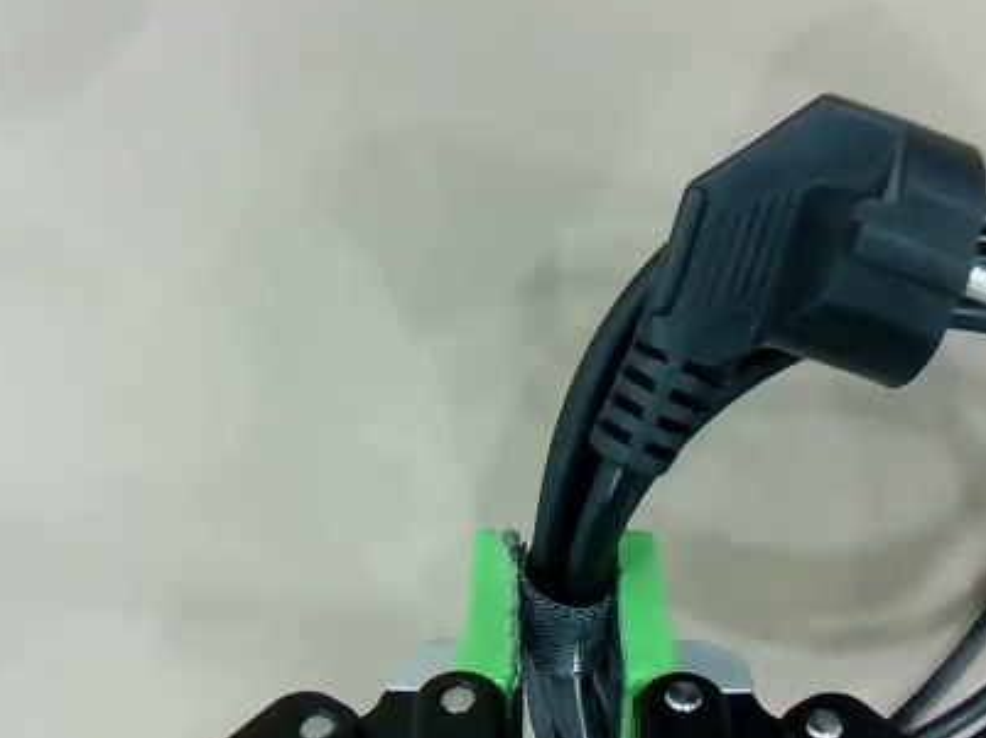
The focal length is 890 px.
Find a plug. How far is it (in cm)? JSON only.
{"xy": [830, 248], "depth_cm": 10.7}
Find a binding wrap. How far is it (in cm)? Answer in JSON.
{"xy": [572, 643], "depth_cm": 13.8}
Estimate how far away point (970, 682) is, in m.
0.21
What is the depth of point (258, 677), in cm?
22.5
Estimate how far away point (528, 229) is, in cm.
18.6
